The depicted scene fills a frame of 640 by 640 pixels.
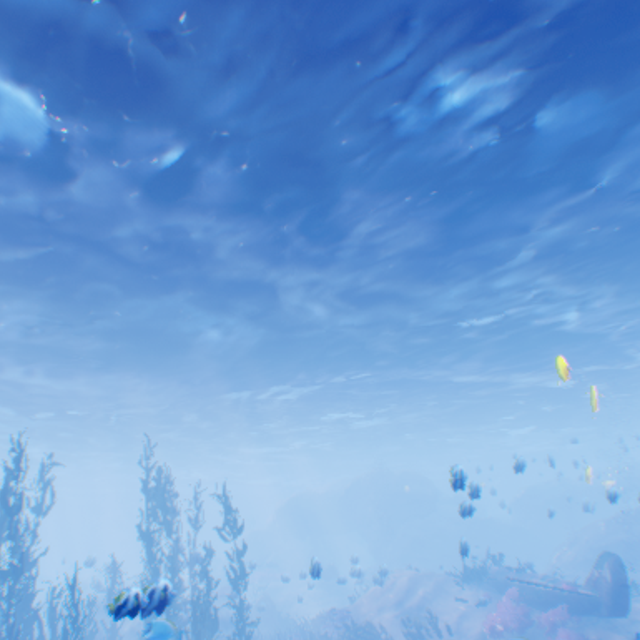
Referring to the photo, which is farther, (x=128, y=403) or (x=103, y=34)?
(x=128, y=403)

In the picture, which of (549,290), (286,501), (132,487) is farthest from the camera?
(132,487)

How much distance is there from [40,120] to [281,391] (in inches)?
791

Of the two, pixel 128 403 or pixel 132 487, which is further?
pixel 132 487

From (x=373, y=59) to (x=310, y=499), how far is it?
40.6m

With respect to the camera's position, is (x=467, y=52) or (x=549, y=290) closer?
(x=467, y=52)

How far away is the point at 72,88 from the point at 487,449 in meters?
58.0

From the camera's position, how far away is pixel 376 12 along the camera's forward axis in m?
8.39

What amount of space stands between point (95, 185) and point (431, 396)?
24698 millimetres

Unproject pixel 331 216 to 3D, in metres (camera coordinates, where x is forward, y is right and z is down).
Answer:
(13.12, 0.23, -2.34)

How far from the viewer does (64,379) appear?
75.6 feet

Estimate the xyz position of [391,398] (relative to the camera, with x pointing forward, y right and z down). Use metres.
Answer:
(31.49, 4.17, 4.80)

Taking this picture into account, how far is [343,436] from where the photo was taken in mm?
43286

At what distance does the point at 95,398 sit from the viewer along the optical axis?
86.3 ft

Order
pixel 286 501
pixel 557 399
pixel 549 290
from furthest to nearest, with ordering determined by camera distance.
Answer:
pixel 286 501
pixel 557 399
pixel 549 290

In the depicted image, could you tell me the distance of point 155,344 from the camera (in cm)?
1998

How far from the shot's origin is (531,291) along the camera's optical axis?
1839 cm

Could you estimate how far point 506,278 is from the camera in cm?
1723

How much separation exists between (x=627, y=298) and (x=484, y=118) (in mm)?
12336

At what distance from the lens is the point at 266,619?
2860cm

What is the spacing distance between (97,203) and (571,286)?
48.2 feet

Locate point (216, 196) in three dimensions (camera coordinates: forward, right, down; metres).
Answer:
(11.97, -2.29, -2.59)

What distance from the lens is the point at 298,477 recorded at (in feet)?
248
